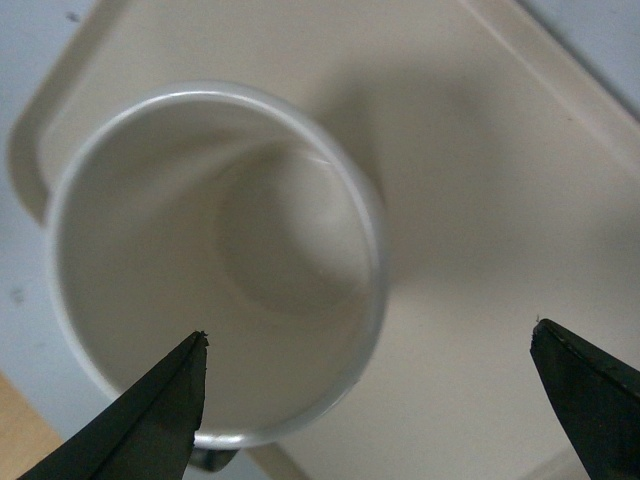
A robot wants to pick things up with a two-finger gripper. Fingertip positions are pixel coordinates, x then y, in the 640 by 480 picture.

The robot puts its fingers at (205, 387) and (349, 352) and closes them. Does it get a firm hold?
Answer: No

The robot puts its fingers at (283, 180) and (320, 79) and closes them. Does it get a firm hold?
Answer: Yes

